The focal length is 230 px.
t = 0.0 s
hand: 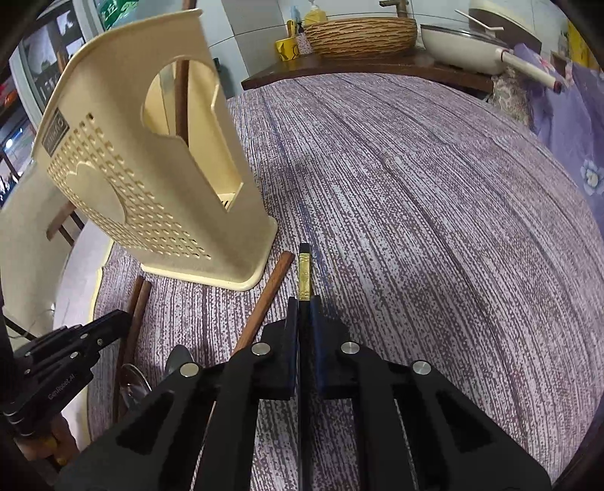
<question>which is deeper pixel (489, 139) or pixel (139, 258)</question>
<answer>Pixel (489, 139)</answer>
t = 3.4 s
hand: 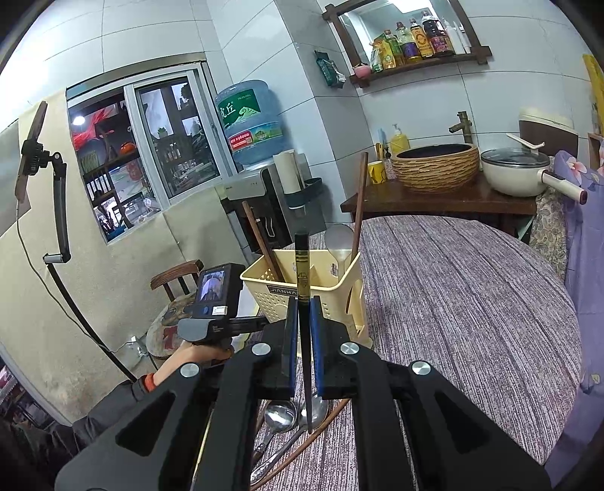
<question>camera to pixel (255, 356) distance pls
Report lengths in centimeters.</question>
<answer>7.0cm</answer>
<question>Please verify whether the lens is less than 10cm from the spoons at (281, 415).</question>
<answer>No</answer>
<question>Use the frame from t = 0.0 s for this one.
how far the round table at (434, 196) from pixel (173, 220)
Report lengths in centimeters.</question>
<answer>17.3cm</answer>
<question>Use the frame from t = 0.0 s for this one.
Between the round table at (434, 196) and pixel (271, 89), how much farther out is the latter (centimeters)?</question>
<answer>26.5cm</answer>
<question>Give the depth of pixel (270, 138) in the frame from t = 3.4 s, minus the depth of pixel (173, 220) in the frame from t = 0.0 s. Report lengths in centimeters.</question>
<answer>81.9cm</answer>
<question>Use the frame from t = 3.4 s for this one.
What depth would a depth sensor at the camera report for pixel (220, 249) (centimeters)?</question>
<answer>110.9cm</answer>
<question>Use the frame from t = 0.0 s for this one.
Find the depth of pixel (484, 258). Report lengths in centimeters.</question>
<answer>11.7cm</answer>
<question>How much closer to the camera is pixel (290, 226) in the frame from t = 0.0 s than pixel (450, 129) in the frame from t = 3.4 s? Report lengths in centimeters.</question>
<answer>57.5cm</answer>
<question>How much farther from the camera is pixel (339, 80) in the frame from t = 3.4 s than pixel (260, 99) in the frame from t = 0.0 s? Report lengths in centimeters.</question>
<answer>45.4cm</answer>
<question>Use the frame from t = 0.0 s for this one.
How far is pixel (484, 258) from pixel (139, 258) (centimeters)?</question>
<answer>25.9cm</answer>
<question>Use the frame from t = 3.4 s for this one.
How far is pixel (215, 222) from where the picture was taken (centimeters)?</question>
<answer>108.5cm</answer>
